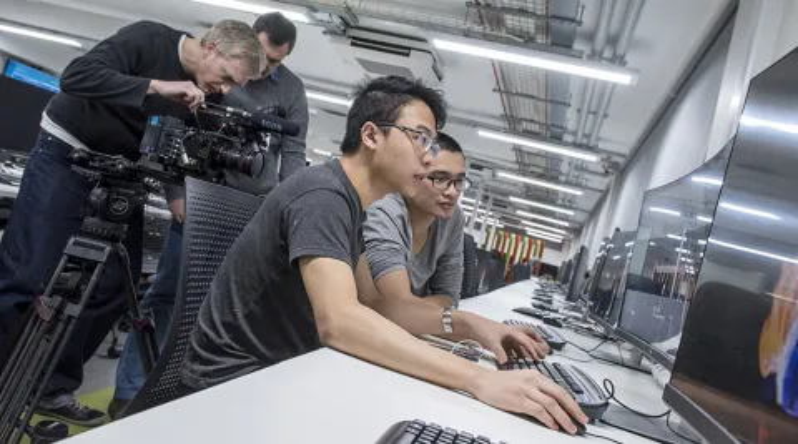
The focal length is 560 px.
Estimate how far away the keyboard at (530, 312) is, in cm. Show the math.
Edges: (512, 308), (544, 317)
Real size ≈ 16.4 cm
Size in the image = √((544 − 512)² + (317 − 308)²) = 33 px
Depth = focal length × real size / size in the image = 560 × 16.4 / 33 = 278.3 cm
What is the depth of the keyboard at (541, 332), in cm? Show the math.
Edges: (506, 319), (562, 349)
Real size ≈ 20.7 cm
Size in the image = √((562 − 506)² + (349 − 319)²) = 64 px
Depth = focal length × real size / size in the image = 560 × 20.7 / 64 = 181.1 cm
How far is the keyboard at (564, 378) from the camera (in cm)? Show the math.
Edges: (510, 361), (603, 414)
Real size ≈ 20.6 cm
Size in the image = √((603 − 510)² + (414 − 361)²) = 107 px
Depth = focal length × real size / size in the image = 560 × 20.6 / 107 = 107.8 cm
